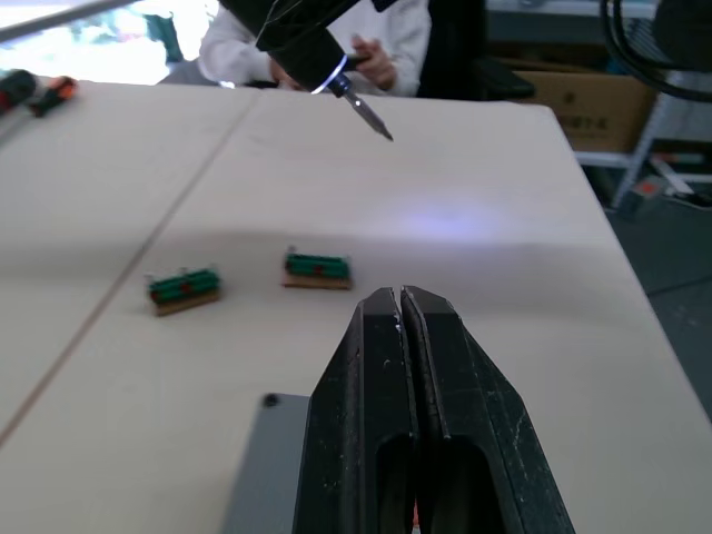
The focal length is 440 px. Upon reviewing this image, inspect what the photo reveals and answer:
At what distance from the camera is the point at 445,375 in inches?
2.55

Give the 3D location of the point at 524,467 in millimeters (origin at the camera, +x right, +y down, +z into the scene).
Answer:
(22, 27, 56)

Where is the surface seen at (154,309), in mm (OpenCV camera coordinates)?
(-137, 31, 297)

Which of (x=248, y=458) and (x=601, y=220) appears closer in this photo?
(x=248, y=458)

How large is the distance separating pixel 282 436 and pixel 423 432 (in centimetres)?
13.1

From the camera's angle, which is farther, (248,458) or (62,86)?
(62,86)

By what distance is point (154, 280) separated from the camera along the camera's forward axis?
313 mm

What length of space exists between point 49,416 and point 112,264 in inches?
4.93

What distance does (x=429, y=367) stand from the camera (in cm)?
6.6

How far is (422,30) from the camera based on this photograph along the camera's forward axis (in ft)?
2.928

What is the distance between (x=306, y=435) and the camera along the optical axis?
60mm

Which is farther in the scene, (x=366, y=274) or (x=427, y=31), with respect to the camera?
(x=427, y=31)

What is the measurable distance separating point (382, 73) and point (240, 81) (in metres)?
0.289

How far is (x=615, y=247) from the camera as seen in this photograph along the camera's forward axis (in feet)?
1.219

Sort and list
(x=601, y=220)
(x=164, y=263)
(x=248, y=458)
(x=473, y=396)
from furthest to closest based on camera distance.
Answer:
(x=601, y=220), (x=164, y=263), (x=248, y=458), (x=473, y=396)

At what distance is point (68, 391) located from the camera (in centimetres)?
25.0

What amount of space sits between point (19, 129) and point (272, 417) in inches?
20.09

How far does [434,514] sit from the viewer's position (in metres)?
0.063

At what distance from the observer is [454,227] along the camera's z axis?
0.375 m

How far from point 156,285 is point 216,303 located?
4.1cm

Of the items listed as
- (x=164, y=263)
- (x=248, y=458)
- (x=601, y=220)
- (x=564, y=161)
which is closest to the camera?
(x=248, y=458)

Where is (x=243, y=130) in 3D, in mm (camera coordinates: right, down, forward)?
(-130, -155, 507)

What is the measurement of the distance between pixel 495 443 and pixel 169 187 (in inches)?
16.35
